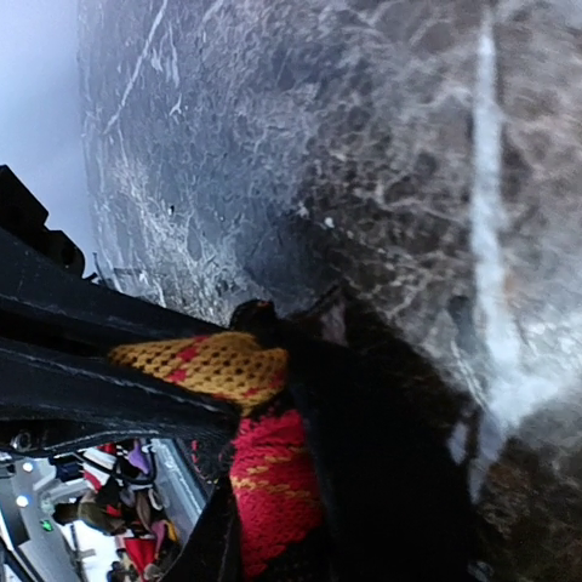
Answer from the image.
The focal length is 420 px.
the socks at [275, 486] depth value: 6.2cm
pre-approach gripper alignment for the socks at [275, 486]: 0.0cm to the left; 3.2cm up
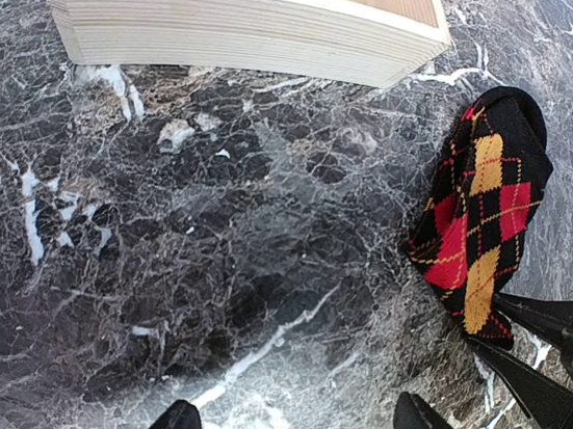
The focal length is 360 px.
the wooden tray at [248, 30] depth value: 12.2cm
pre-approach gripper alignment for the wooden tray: 1.9cm to the left; 10.6cm up
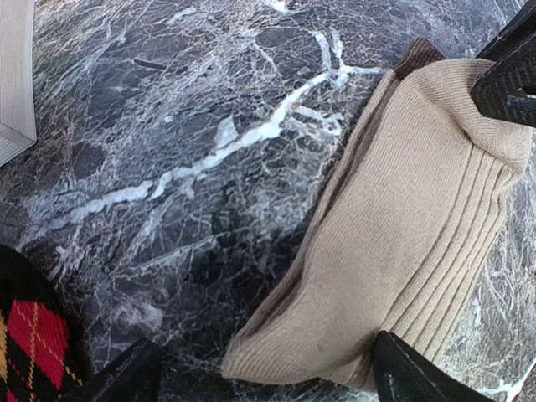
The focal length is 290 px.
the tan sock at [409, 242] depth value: 10.2cm
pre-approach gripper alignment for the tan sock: 5.6cm to the right; 3.1cm up
